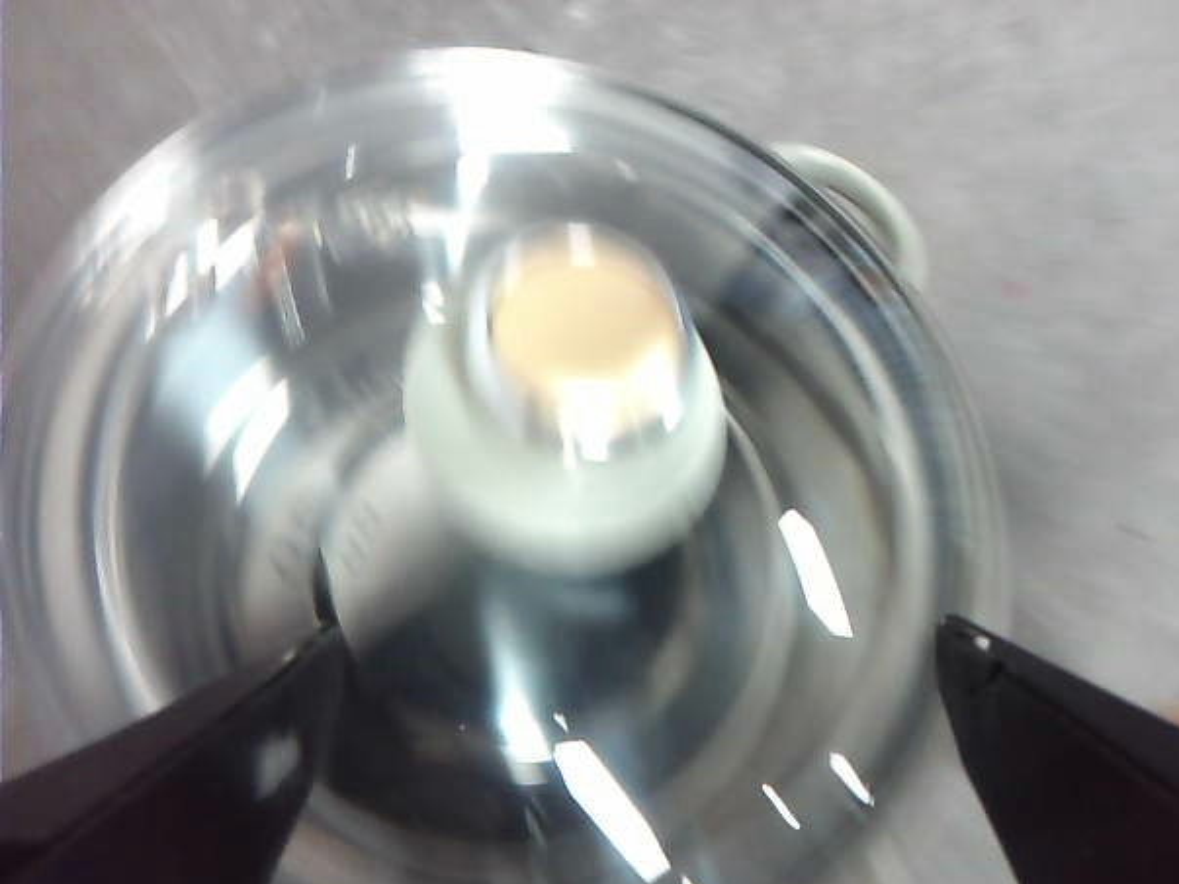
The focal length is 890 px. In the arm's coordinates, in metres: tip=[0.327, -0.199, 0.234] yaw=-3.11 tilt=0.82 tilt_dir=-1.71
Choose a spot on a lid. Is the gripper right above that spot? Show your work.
Lid: pixel (462, 356)
Spot straight below the gripper: (538, 818)
Offset right in the image ~ -0.031 m
Offset up in the image ~ 0.070 m
Image right, in the arm's axes = (cos(yaw), sin(yaw)) = (cos(-3.11), sin(-3.11)) = (-1.000, -0.032)
Image up, in the arm's axes = (-sin(yaw), cos(yaw)) = (0.032, -1.000)
Move = offset right * image right + offset up * image up = -0.031 * (-1.000, -0.032) + 0.070 * (0.032, -1.000) = (0.033, -0.069) m
Target = tip + move = (0.327, -0.199) + (0.033, -0.069) = (0.360, -0.268) m
Distance to move = sqrt(0.033**2 + (-0.069)**2) = 0.076 m
Lined up (within 0.02 m)? 0.076 >= 0.02, so no
